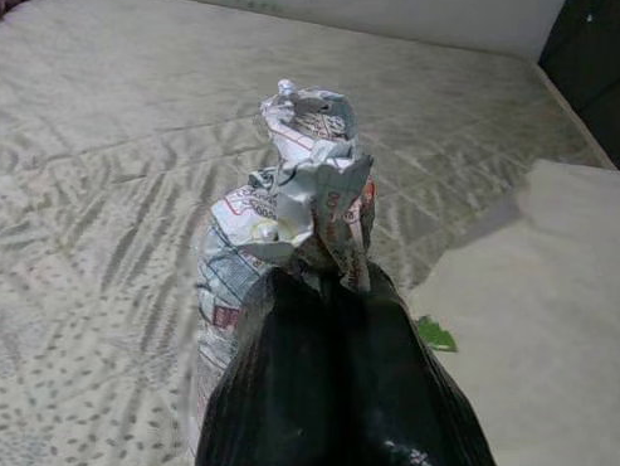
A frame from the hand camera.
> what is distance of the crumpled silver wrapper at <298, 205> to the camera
About 2.9 inches.
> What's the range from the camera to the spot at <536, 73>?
About 50.0 inches.
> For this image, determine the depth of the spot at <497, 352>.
About 15.0 inches.
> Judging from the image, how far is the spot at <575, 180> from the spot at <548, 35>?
About 32.4 inches.
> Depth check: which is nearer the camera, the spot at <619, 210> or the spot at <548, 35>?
The spot at <619, 210>.
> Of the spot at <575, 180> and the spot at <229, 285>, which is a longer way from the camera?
The spot at <575, 180>.
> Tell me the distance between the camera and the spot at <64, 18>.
About 42.4 inches.
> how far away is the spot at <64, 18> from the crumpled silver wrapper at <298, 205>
About 48.0 inches.
